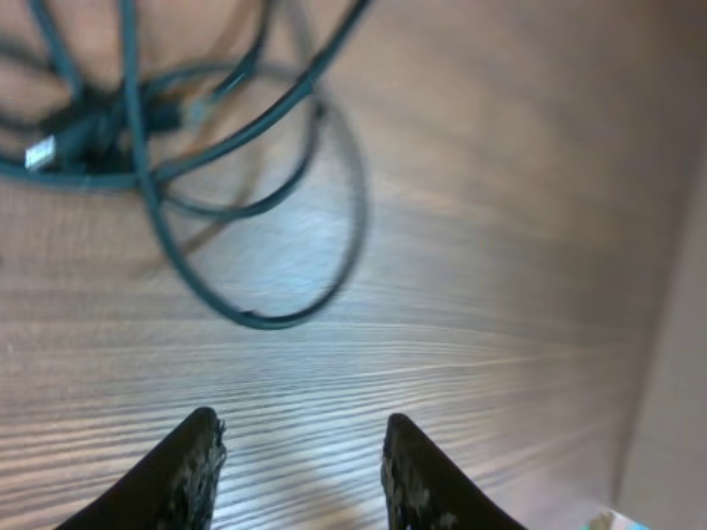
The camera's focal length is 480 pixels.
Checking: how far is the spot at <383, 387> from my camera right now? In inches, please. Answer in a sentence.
That's 13.7 inches.

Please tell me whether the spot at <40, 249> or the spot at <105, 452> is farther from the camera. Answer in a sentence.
That's the spot at <105, 452>.

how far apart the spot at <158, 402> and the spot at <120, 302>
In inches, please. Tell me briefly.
About 2.2 inches apart.

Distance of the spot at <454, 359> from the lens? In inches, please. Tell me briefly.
Maybe 15.9 inches.

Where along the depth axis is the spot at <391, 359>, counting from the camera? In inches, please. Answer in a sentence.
It's roughly 13.7 inches from the lens.

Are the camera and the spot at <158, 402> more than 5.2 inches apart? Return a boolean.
True

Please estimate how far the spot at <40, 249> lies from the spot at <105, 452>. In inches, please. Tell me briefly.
About 4.0 inches.

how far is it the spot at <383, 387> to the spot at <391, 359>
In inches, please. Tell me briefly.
About 0.8 inches apart.

